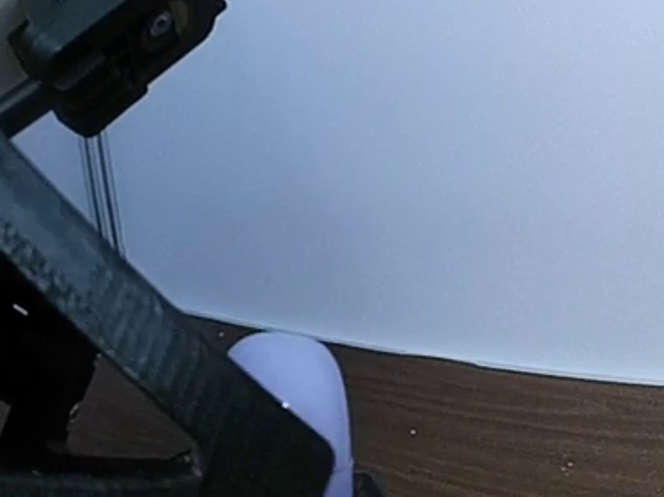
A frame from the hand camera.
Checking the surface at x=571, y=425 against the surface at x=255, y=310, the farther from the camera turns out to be the surface at x=255, y=310.
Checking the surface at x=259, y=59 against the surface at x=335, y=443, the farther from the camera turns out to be the surface at x=259, y=59.
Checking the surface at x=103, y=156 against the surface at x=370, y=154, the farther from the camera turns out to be the surface at x=103, y=156.
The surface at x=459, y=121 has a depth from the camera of 59 centimetres.
